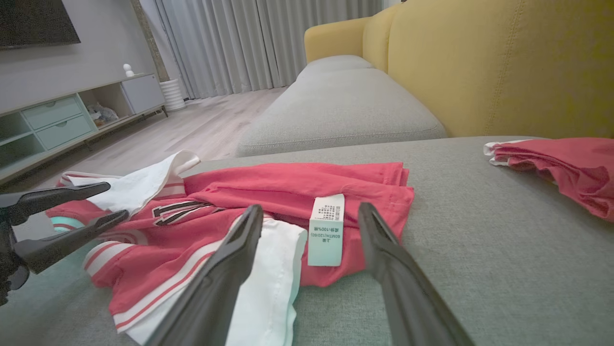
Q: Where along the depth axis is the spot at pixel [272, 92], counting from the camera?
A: 3.17m
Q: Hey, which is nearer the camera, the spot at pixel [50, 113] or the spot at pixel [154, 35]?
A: the spot at pixel [50, 113]
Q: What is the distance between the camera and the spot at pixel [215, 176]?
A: 0.26m
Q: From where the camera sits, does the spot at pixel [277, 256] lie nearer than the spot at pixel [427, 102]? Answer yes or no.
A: yes
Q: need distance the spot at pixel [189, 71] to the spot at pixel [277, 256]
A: 4.15m
